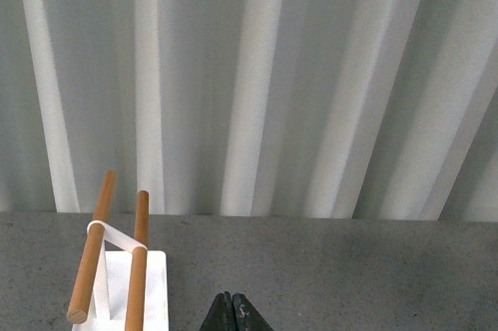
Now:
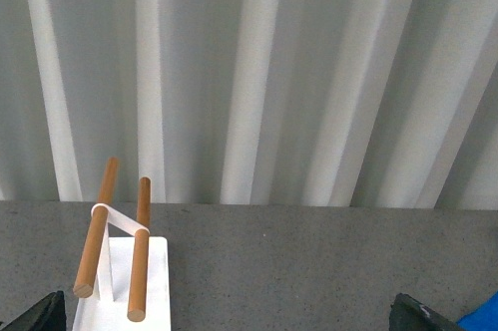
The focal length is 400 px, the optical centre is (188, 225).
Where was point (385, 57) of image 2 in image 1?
[390, 67]
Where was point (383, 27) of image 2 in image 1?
[388, 37]
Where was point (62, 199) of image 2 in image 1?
[59, 210]
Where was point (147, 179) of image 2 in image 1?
[145, 193]
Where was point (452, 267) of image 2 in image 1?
[458, 283]
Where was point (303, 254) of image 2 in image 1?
[306, 269]
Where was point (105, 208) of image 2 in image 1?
[101, 226]
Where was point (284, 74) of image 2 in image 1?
[287, 84]
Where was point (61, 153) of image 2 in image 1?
[58, 163]
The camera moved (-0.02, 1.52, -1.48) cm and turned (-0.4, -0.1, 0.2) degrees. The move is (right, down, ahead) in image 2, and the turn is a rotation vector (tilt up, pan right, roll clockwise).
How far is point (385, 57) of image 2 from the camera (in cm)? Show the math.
In image 1: (390, 67)
Lens distortion: small
Without the rotation = (390, 67) rotated by (0.4, 0.1, -0.2) degrees = (391, 63)
Parallax in x = 391 − 385 = 6 px, too small to triangulate
Depth ≈ 58.5 cm
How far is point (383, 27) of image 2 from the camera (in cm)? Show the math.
In image 1: (388, 37)
Lens distortion: small
Without the rotation = (388, 37) rotated by (0.4, 0.1, -0.2) degrees = (389, 33)
Parallax in x = 389 − 383 = 6 px, too small to triangulate
Depth ≈ 55.2 cm
